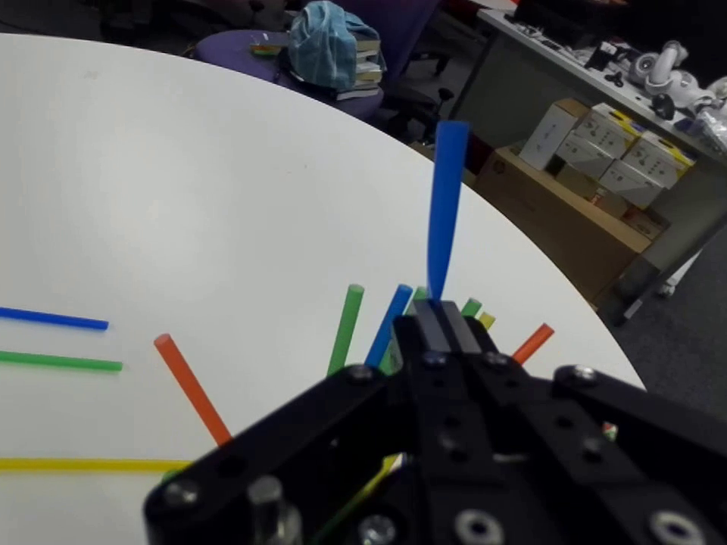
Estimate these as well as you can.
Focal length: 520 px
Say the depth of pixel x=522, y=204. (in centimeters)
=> I'd estimate 194.2 centimeters.
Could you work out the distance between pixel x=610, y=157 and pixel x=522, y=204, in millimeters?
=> It comes to 317 millimeters.
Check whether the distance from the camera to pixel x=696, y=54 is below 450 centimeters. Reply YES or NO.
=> YES.
